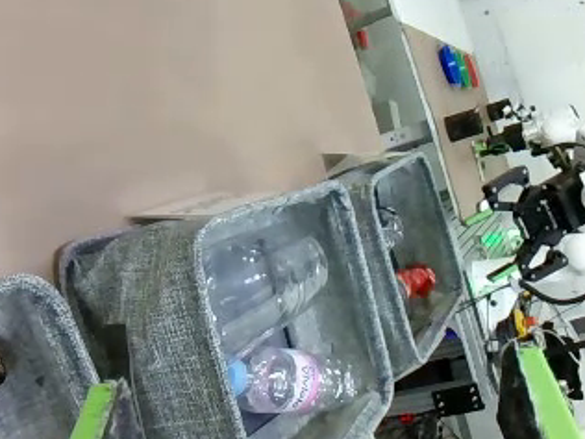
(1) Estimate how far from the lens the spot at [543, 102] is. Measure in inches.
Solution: About 129.4in
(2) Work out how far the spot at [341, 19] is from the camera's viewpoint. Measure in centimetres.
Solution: About 103.8cm
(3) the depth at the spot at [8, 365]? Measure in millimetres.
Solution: About 341mm
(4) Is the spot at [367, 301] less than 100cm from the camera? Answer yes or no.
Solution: Yes
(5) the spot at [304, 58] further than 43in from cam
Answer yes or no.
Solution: No
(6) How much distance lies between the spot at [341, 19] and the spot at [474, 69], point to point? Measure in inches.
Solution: About 70.2in
